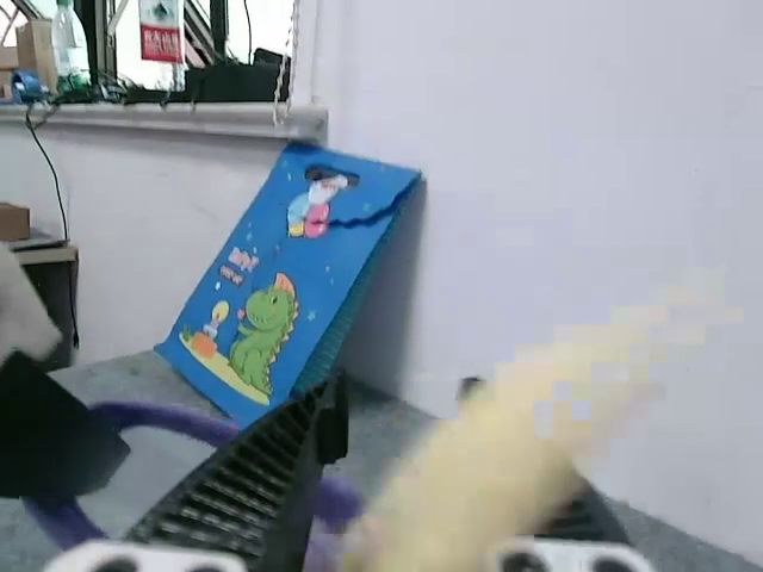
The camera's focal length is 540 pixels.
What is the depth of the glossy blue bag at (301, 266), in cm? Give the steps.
True size ≈ 26.5 cm
Edge pixels: (214, 403), (370, 159)
Size in pixels = sqrt((370 - 214)^2 + (403 - 159)^2) = 290 px
Distance from the camera = focal length * true size / size in pixels = 540 * 26.5 / 290 = 49.3 cm
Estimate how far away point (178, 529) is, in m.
0.077
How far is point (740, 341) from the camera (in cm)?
33.9
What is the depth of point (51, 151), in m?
1.100
